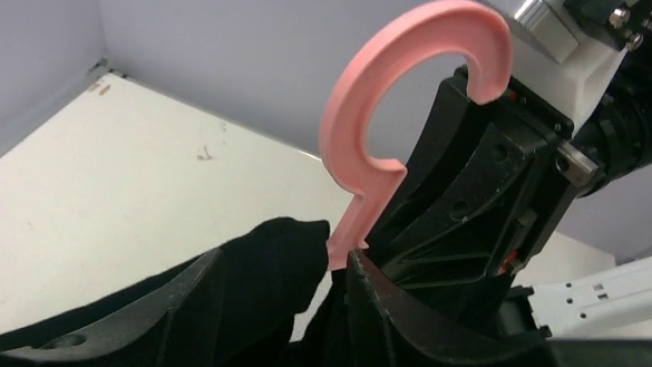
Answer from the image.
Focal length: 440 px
### How far in front of the end effector tip, along its axis, is the hook near 449,25?
About 5.0 cm, forward only.

### Which way is the hook near 449,25, left or right of the gripper jaws?
I'm going with right.

